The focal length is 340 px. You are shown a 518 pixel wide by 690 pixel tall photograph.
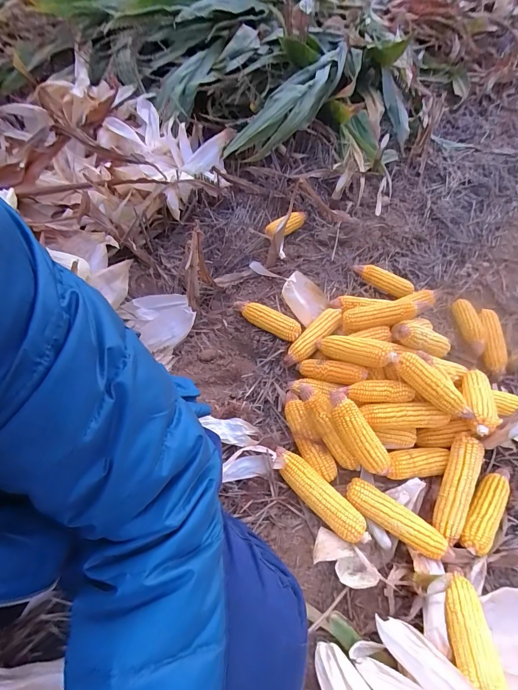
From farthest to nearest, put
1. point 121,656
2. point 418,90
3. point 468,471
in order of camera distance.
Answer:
point 418,90 → point 468,471 → point 121,656

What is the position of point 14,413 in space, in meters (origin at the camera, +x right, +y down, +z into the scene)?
(-0.111, 0.031, 0.156)

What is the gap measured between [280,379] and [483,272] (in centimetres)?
81.5

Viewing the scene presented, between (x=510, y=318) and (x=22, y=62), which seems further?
(x=22, y=62)

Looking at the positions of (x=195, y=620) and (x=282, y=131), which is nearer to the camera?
(x=195, y=620)

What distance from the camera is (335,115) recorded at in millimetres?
1329

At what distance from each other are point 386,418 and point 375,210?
2.718 ft

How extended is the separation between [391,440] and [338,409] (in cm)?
16.4

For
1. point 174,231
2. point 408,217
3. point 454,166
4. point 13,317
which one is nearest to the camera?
point 13,317

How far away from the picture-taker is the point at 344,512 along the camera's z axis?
629mm

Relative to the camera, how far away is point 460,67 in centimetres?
208.3

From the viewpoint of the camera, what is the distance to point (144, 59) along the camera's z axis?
4.085 ft

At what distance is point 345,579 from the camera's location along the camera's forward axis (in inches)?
23.36

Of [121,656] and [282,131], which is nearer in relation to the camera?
[121,656]

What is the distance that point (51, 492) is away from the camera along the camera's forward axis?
0.587ft

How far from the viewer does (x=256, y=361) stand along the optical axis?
86.3 centimetres

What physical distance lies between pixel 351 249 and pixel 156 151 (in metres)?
0.690

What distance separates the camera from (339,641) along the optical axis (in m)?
0.554

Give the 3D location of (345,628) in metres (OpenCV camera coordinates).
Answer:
(0.142, 0.463, 0.560)

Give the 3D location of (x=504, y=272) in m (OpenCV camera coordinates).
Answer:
(0.819, -0.241, 1.143)

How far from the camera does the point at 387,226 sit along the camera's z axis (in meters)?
1.152

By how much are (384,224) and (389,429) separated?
74.2cm

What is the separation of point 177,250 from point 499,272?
3.433 ft
